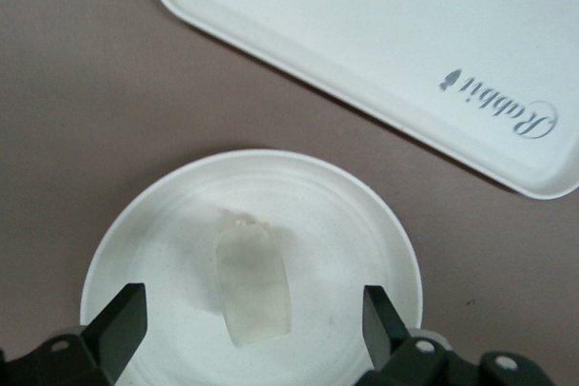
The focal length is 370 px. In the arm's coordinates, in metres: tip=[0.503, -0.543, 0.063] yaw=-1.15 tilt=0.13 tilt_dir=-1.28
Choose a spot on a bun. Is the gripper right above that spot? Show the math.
Bun: pixel (251, 282)
Going straight down, the gripper lands at: (248, 261)
Offset right in the image ≈ 0.001 m
Offset up in the image ≈ -0.012 m
Image right, in the arm's axes = (cos(yaw), sin(yaw)) = (cos(-1.15), sin(-1.15)) = (0.408, -0.913)
Image up, in the arm's axes = (-sin(yaw), cos(yaw)) = (0.913, 0.408)
Move = offset right × image right + offset up × image up = 0.001 × (0.408, -0.913) + (-0.012) × (0.913, 0.408) = (-0.011, -0.006) m
New position = tip + move = (0.503, -0.543) + (-0.011, -0.006) = (0.492, -0.549) m
Distance to move = √((-0.011)² + (-0.006)²) = 0.013 m
Lined up (within 0.02 m)? 0.013 < 0.02, so yes
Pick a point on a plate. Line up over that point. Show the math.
Plate: pixel (340, 221)
Going straight down, the gripper lands at: (248, 261)
Offset right in the image ≈ 0.057 m
Offset up in the image ≈ 0.022 m
Image right, in the arm's axes = (cos(yaw), sin(yaw)) = (cos(-1.15), sin(-1.15)) = (0.408, -0.913)
Image up, in the arm's axes = (-sin(yaw), cos(yaw)) = (0.913, 0.408)
Move = offset right × image right + offset up × image up = 0.057 × (0.408, -0.913) + 0.022 × (0.913, 0.408) = (0.043, -0.043) m
New position = tip + move = (0.503, -0.543) + (0.043, -0.043) = (0.546, -0.586) m
Distance to move = √(0.043² + (-0.043)²) = 0.061 m
Lined up before the move (within 0.02 m)? 0.061 ≥ 0.02, so no
